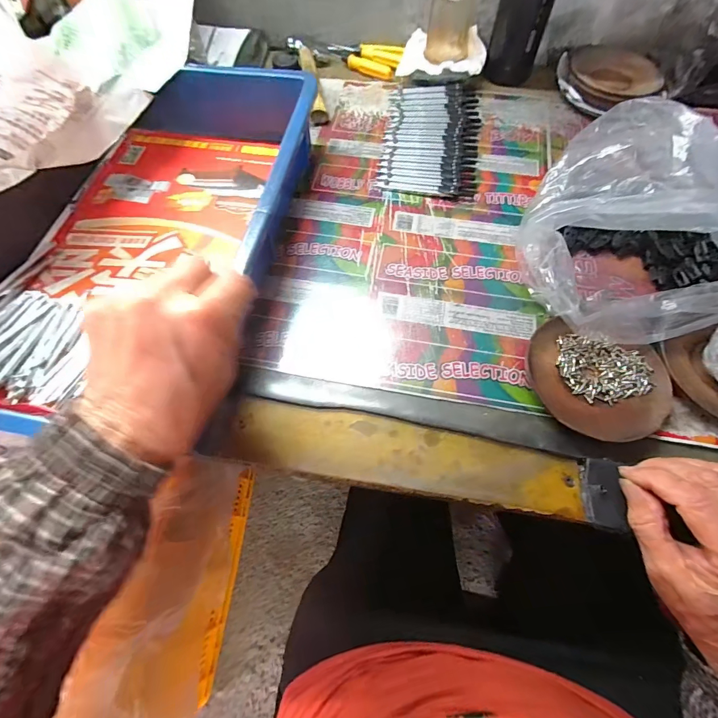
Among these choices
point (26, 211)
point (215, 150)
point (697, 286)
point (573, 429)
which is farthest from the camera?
point (215, 150)

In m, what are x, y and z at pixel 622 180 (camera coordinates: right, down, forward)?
(0.227, -0.153, 0.307)

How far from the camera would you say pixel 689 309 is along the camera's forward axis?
32.1 centimetres

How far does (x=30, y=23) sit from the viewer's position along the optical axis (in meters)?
0.416

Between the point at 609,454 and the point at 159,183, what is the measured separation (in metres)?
0.547

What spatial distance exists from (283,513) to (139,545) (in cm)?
75.5

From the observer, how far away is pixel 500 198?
1.371 feet

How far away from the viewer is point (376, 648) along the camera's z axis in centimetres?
35.5

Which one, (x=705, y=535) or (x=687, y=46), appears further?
(x=687, y=46)

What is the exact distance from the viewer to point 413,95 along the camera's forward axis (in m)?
0.495

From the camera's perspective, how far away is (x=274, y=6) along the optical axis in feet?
1.753

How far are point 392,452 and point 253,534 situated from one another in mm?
699

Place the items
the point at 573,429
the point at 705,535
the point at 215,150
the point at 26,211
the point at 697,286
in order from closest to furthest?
the point at 705,535, the point at 573,429, the point at 697,286, the point at 26,211, the point at 215,150

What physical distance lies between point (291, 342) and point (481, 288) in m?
0.199

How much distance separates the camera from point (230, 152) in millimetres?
452

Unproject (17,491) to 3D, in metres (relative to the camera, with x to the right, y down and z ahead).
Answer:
(-0.142, 0.055, 0.148)

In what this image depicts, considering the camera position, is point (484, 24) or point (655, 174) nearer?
point (655, 174)

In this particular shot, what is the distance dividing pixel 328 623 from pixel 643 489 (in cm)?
35.3

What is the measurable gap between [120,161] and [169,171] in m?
0.072

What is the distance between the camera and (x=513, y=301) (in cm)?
35.9

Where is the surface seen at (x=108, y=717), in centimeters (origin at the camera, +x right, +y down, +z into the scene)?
(-26.1, 37.3, 37.2)

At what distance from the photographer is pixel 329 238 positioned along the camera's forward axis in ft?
1.291

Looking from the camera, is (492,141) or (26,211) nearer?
(26,211)
